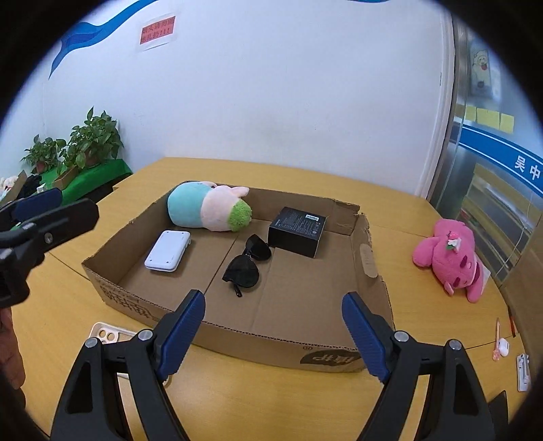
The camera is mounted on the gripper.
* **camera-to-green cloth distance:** 86.0 cm.
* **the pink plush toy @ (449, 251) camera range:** 34.2 cm.
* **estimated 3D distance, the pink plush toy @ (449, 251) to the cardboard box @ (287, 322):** 38.9 cm.
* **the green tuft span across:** 4.4 cm.
